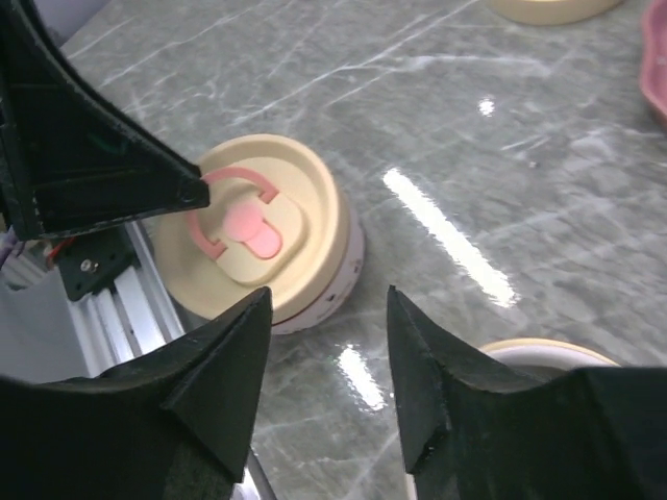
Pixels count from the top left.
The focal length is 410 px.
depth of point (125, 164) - 193 mm
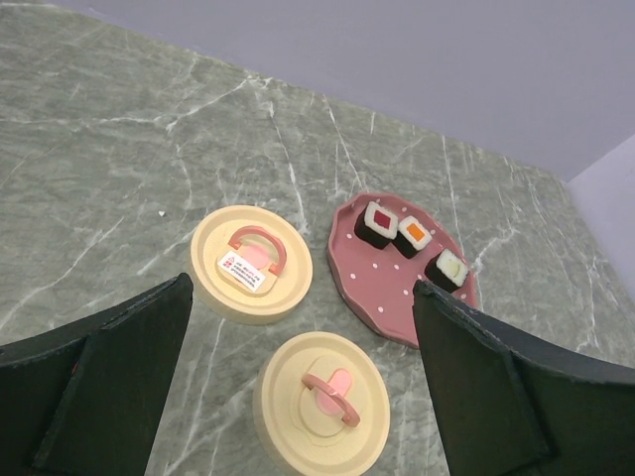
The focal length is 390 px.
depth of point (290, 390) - 306 mm
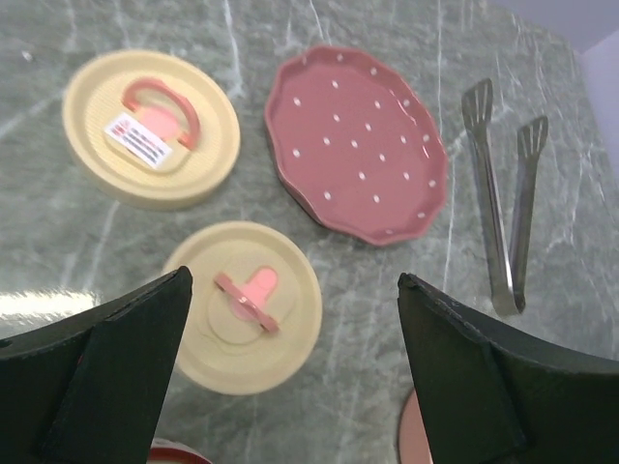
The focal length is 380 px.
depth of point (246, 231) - 269 mm
